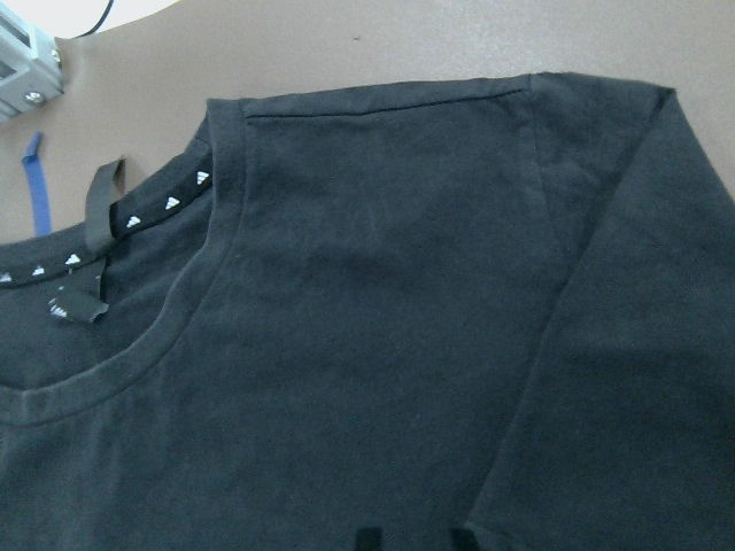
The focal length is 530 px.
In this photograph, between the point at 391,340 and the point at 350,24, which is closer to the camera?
the point at 391,340

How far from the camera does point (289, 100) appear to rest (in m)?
0.248

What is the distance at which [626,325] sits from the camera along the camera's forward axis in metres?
0.180

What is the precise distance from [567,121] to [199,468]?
0.663 feet

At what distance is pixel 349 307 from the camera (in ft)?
0.703

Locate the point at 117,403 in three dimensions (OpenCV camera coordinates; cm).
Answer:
(-10.7, 5.5, 22.6)

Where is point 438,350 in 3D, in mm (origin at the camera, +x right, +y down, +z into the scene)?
(26, 29, 201)

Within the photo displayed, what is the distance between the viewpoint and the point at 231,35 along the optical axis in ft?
0.911

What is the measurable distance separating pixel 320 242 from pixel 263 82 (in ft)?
0.317

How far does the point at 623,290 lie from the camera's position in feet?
0.606

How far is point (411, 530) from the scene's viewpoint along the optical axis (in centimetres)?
18.6

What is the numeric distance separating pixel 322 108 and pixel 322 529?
0.176m

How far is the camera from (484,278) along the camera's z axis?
0.203m

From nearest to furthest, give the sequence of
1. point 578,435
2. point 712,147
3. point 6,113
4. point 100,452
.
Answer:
point 578,435 → point 712,147 → point 100,452 → point 6,113

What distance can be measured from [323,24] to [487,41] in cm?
8.3

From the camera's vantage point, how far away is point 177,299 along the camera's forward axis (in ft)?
0.759

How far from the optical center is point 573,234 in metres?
0.198

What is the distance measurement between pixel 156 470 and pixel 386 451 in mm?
96

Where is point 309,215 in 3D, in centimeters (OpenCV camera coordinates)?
(-2.6, -2.5, 23.0)

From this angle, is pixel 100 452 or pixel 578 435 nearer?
pixel 578 435

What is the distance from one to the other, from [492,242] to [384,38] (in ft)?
0.386

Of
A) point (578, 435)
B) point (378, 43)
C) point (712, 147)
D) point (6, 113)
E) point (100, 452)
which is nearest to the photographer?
point (578, 435)
